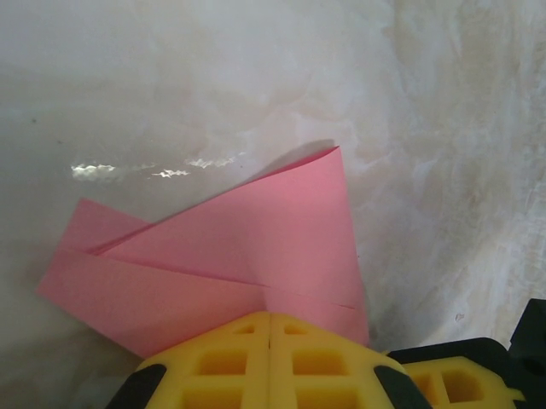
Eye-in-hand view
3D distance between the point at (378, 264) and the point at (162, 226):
9.0 centimetres.
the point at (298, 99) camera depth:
9.2 centimetres.
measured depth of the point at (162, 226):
7.1 centimetres.
